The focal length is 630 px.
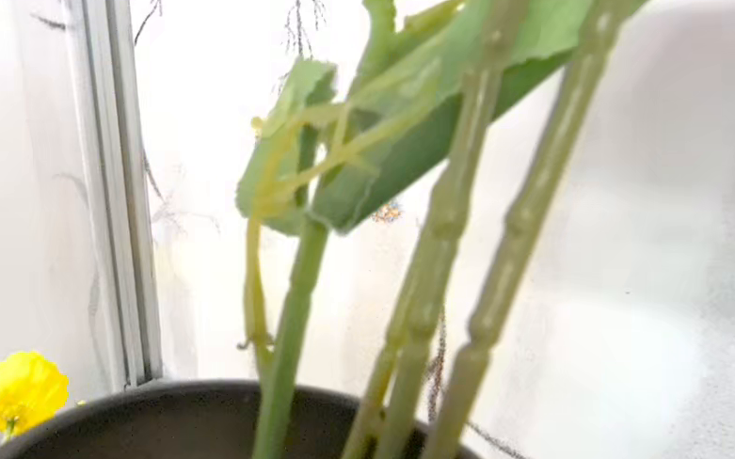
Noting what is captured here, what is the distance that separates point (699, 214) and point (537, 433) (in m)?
0.126

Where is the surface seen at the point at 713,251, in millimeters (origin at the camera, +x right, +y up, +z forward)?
(143, -13, 318)

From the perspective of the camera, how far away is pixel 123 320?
20.82 inches

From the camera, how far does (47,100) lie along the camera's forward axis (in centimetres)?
47.1

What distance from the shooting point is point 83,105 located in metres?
0.490

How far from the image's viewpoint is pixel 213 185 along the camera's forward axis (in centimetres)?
48.0

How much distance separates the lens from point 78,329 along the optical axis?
512 millimetres

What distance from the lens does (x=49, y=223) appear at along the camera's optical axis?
48.2 centimetres

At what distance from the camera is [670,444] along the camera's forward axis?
1.083ft

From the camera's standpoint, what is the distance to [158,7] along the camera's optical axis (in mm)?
479

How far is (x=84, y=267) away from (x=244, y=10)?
0.778ft

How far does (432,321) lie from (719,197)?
0.265 meters

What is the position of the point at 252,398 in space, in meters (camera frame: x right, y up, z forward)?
(-0.017, -0.023, 0.090)

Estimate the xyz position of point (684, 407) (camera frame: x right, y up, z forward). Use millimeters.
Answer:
(141, -80, 327)

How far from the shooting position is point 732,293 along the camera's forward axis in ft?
1.035
